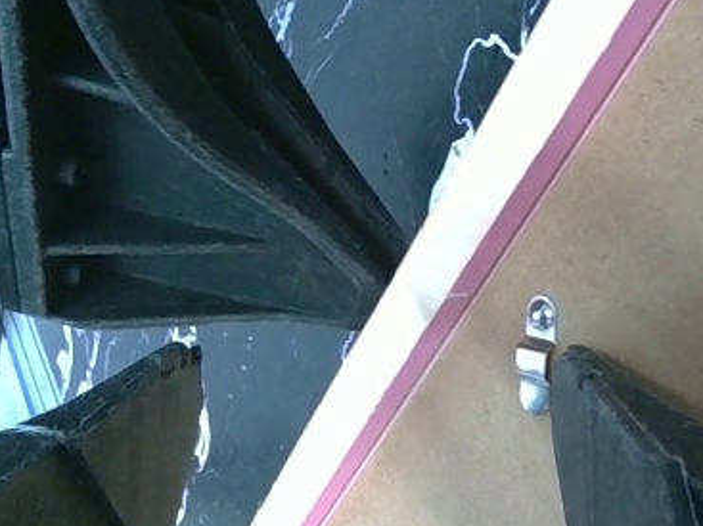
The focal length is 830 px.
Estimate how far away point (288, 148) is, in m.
0.177
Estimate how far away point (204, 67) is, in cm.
16.3
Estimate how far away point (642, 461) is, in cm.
9.2
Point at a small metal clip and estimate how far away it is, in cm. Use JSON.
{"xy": [533, 358], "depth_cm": 16.1}
